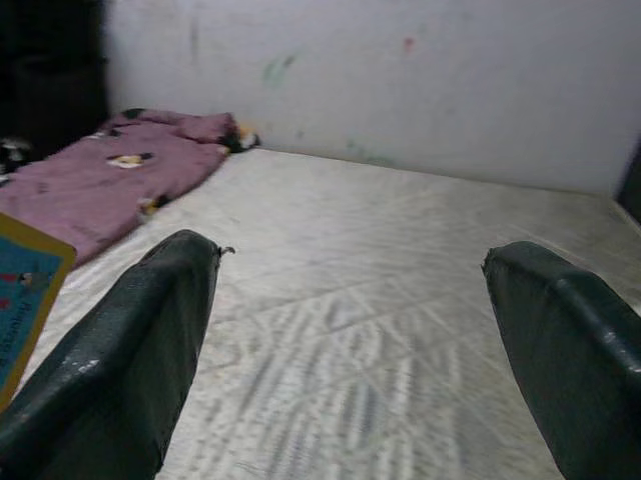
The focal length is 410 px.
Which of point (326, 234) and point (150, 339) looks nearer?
point (150, 339)

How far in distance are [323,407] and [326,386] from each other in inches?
1.39

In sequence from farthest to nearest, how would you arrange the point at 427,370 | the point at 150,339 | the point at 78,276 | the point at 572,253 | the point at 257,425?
the point at 572,253, the point at 78,276, the point at 427,370, the point at 257,425, the point at 150,339

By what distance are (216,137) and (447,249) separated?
0.847m

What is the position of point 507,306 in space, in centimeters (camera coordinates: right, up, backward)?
(4.2, -1.6, -9.3)

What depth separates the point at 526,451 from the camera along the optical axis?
0.518 metres

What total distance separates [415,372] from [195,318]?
58.9 cm

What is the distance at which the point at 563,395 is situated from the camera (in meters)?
0.073

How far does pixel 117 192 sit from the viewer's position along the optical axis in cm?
103.7

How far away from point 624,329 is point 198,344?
7.9 centimetres

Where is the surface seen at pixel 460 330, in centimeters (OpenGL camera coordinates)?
(24.0, -16.3, -70.6)

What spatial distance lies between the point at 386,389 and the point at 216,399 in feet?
0.776

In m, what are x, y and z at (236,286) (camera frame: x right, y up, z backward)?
(-0.158, -0.095, -0.775)

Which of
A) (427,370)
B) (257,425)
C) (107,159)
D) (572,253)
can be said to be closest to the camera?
(257,425)

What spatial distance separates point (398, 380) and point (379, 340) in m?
0.082

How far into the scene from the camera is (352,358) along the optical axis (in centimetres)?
63.4

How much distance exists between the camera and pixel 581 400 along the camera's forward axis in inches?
2.68

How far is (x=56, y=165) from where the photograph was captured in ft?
3.880

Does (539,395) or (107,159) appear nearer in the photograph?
(539,395)

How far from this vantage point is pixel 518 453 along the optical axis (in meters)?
0.515

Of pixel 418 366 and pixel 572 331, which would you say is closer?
pixel 572 331

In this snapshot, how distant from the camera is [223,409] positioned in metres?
0.543

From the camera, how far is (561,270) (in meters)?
0.078
